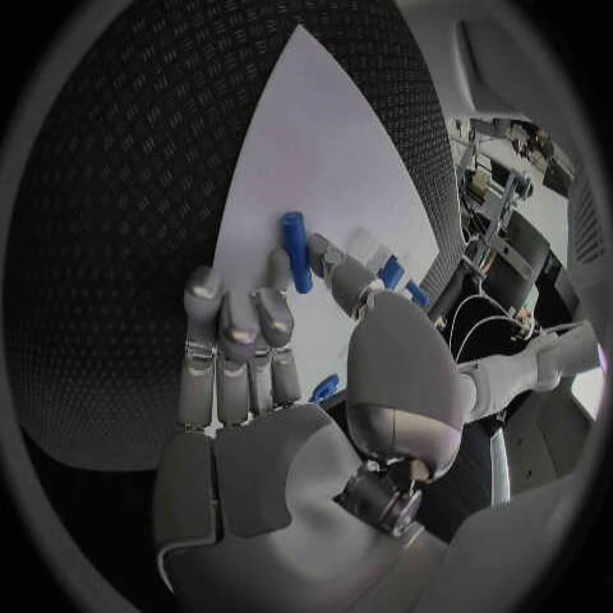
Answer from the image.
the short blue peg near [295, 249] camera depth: 4.4 in
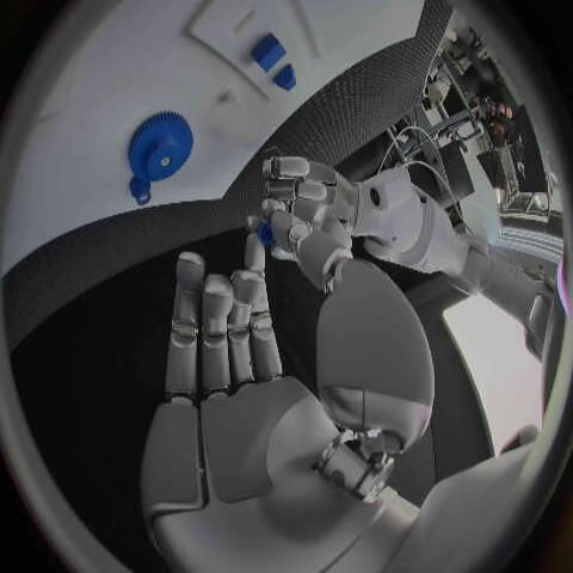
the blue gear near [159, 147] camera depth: 3.5 in
